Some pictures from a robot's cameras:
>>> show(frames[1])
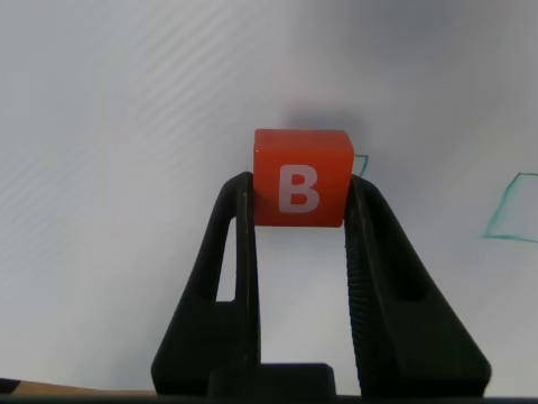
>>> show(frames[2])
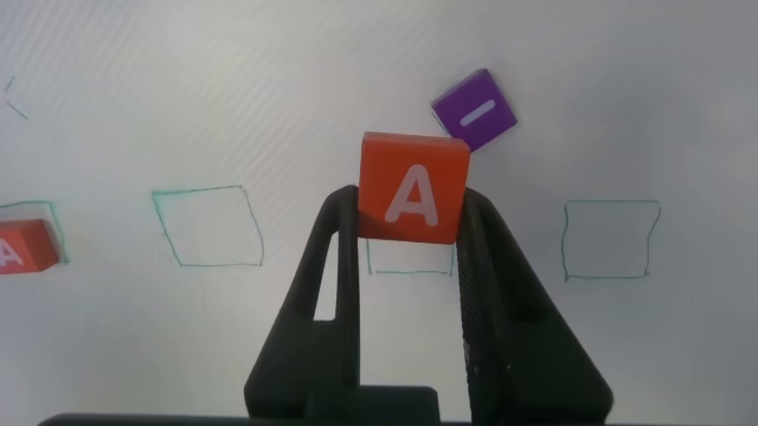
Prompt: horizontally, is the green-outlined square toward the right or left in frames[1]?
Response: right

